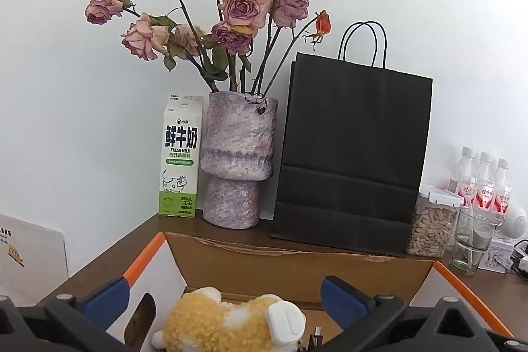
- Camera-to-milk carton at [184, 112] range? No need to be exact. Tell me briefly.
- About 532 mm from the camera.
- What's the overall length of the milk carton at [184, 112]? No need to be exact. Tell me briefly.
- I make the milk carton at [184, 112] about 233 mm.
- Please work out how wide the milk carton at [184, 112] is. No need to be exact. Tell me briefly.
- Around 70 mm across.
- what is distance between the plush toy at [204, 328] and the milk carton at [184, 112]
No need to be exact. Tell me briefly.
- Roughly 429 mm.
